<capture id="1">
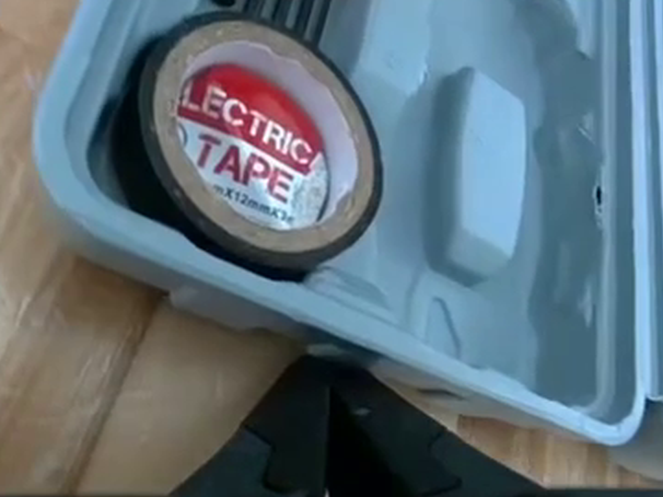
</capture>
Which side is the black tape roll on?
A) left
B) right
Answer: A)
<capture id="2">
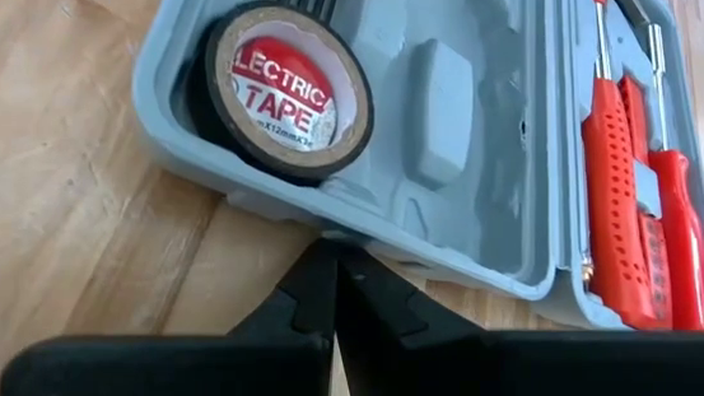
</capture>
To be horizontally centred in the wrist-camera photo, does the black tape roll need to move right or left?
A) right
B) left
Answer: A)
